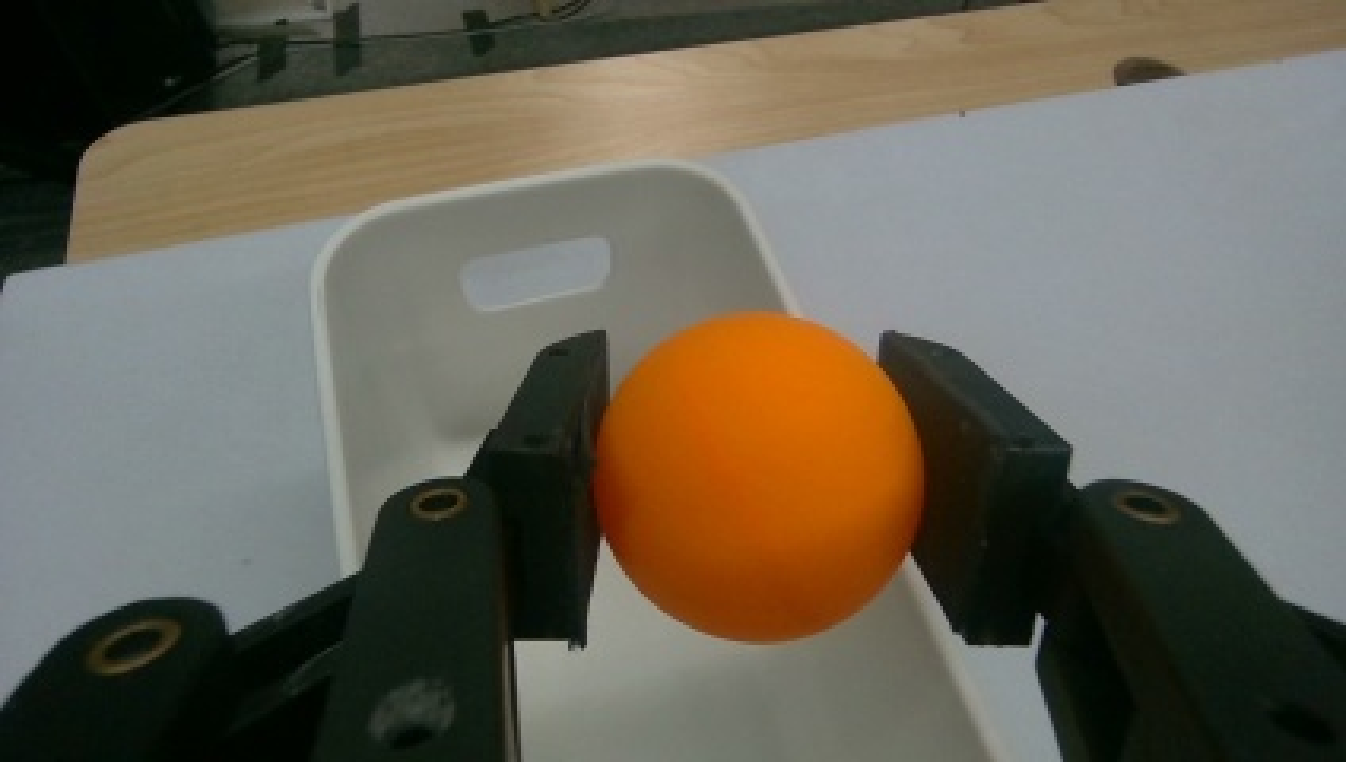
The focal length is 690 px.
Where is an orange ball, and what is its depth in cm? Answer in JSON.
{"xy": [760, 484], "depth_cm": 8.0}
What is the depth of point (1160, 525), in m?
0.07
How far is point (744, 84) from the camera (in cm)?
36.8
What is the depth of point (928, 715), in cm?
12.4
